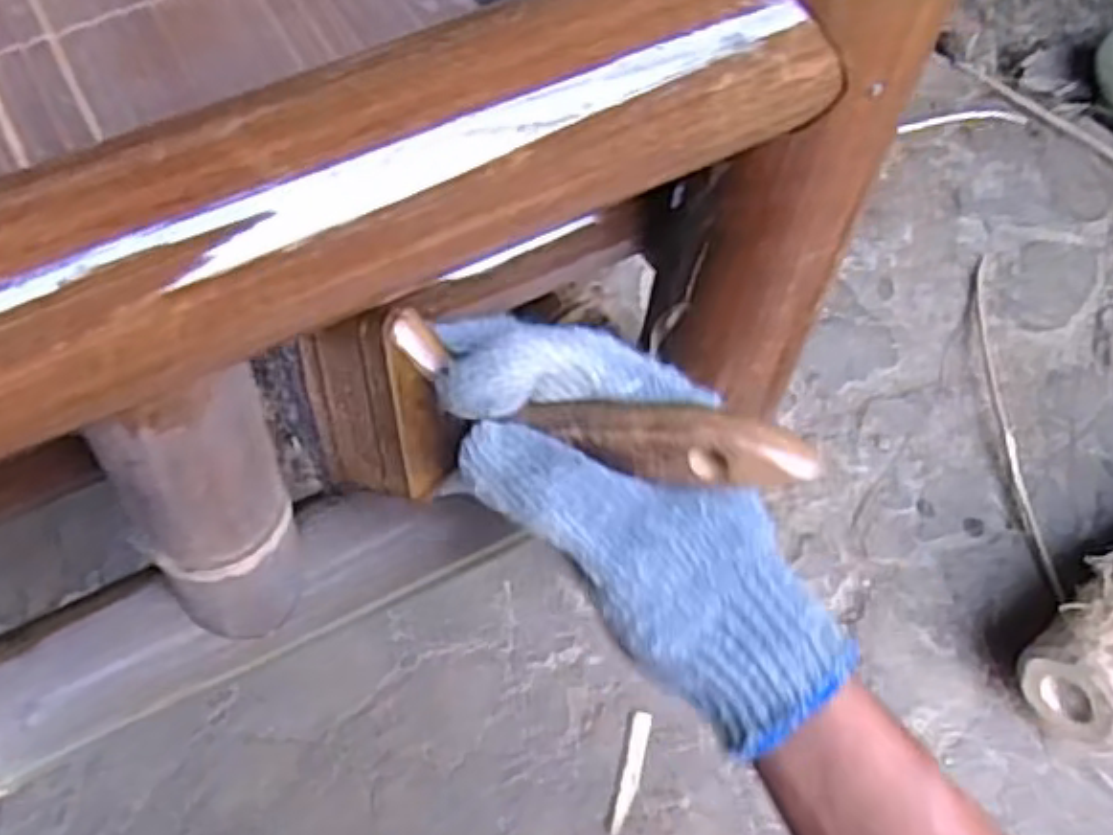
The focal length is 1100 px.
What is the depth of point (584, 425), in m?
0.33
